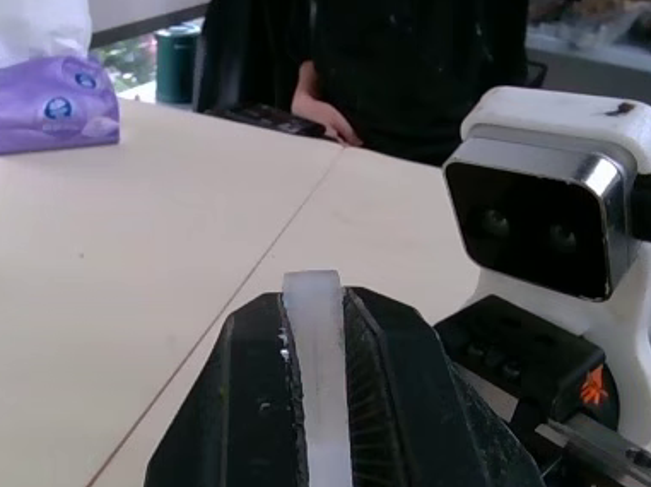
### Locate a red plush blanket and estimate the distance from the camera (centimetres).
This photo doesn't show any red plush blanket.

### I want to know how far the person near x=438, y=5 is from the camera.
Roughly 98.7 cm.

